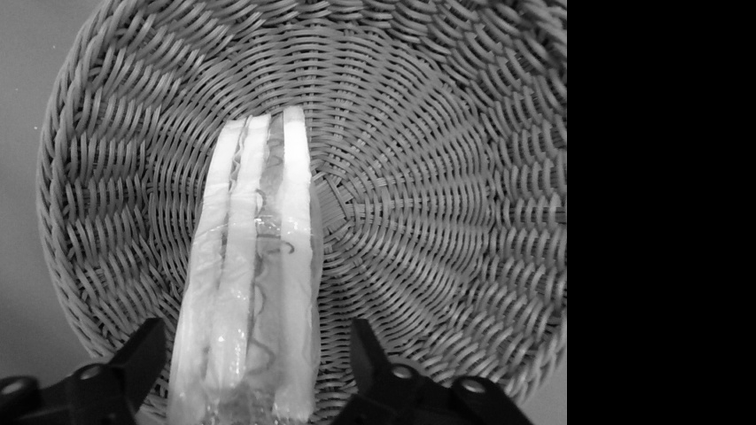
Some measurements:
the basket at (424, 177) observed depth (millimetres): 205
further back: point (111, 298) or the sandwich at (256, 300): point (111, 298)
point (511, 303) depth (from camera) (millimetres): 195
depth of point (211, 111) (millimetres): 207
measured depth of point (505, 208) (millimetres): 202
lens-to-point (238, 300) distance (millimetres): 126
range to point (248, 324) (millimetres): 121
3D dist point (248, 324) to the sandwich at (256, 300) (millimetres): 9
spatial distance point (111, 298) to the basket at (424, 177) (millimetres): 197
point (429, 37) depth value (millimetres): 189
